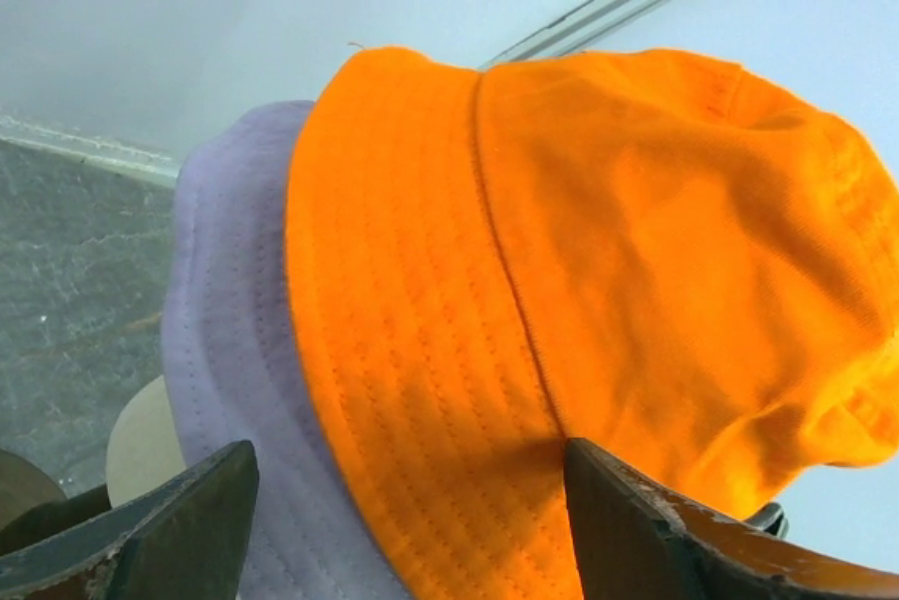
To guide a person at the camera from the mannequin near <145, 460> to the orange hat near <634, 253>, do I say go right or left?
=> right
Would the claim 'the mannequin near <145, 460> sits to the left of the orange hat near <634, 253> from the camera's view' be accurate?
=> yes
